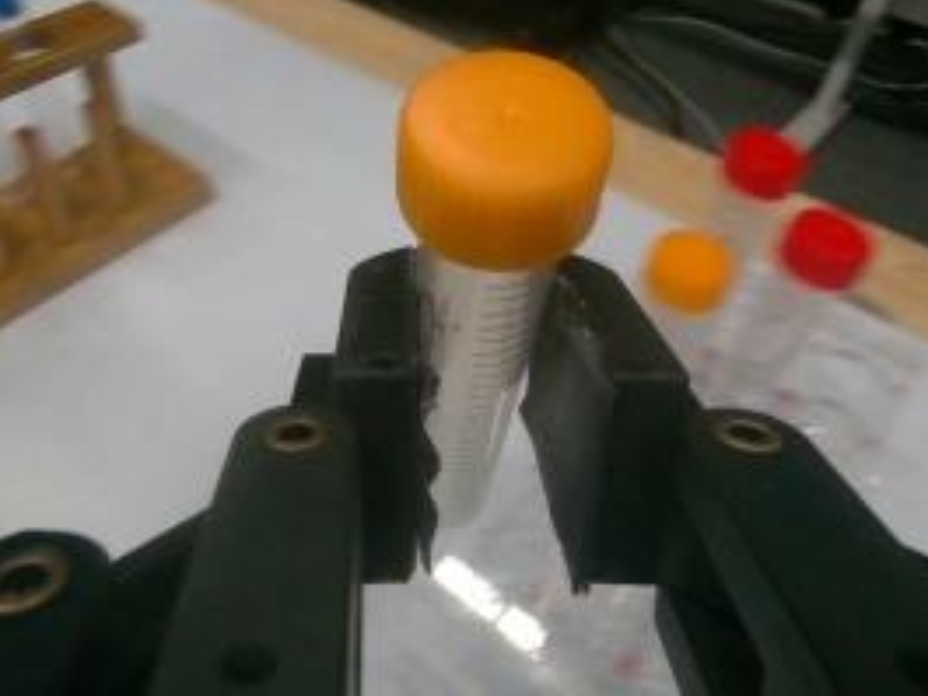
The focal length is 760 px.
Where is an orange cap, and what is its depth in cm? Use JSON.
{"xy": [688, 267], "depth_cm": 18.5}
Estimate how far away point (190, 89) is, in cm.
45.5
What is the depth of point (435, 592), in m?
0.24
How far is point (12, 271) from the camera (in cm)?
32.1
